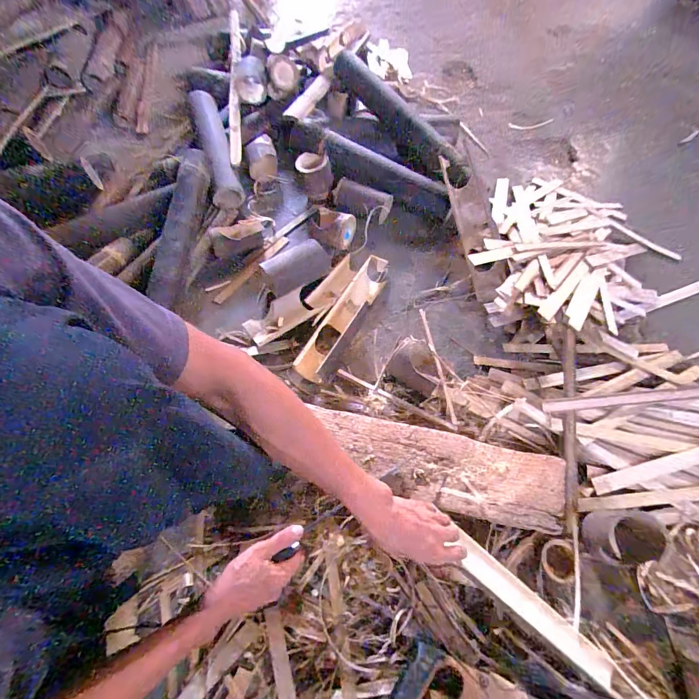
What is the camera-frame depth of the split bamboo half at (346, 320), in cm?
75.6
